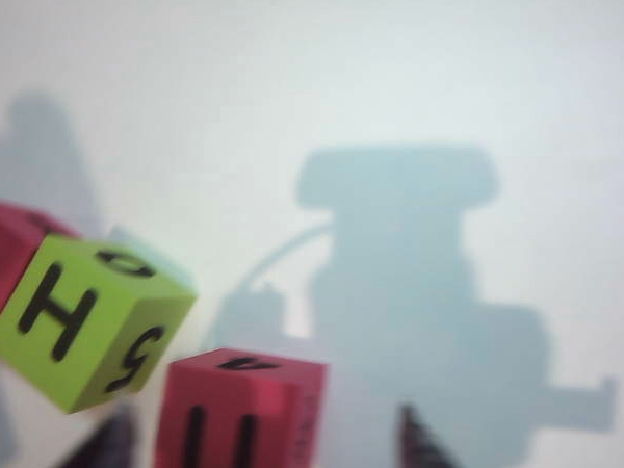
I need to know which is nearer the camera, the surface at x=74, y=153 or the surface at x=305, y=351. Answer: the surface at x=305, y=351
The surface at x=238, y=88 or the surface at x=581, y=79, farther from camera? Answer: the surface at x=238, y=88
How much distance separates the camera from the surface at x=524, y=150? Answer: 197 millimeters
